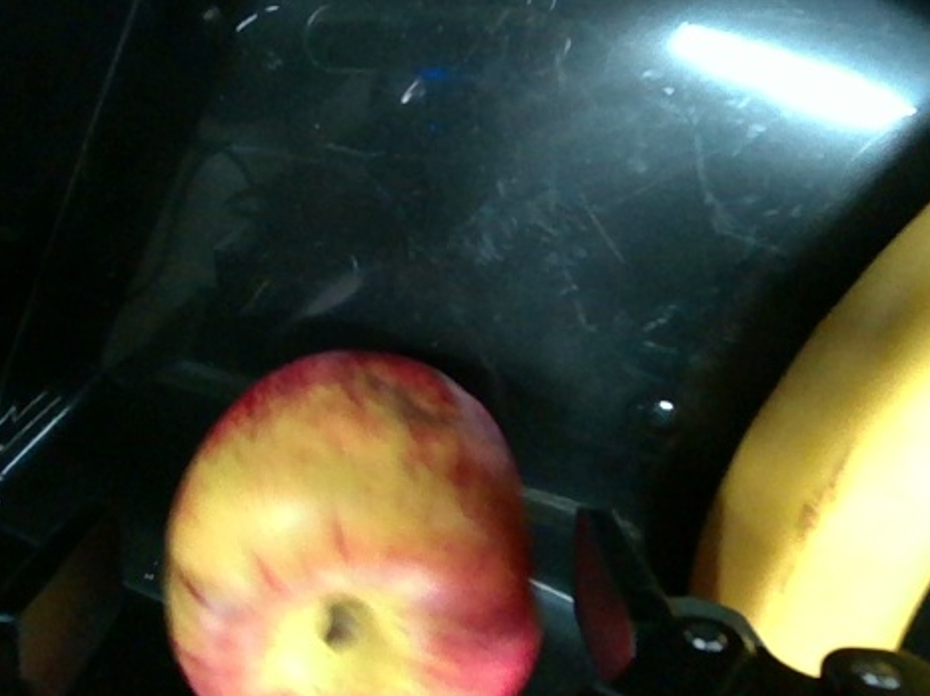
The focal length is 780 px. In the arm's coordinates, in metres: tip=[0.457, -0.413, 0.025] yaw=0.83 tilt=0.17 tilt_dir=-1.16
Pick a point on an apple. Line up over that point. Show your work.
Apple: at (348, 543)
Spot straight below the gripper: (347, 550)
Gap right in the image: about 0.005 m
Gap up in the image: about 0.021 m
Image right, in the arm's axes = (cos(yaw), sin(yaw)) = (cos(0.83), sin(0.83)) = (0.675, 0.738)
Image up, in the arm's axes = (-sin(yaw), cos(yaw)) = (-0.738, 0.675)
Move = gap right * image right + gap up * image up = 0.005 * (0.675, 0.738) + 0.021 * (-0.738, 0.675) = (-0.012, 0.018) m
Target = tip + move = (0.457, -0.413) + (-0.012, 0.018) = (0.445, -0.395) m
Length of the move = sqrt((-0.012)^2 + 0.018^2) = 0.022 m
Lined up to begin with (within 0.02 m)? 0.022 >= 0.02, so no
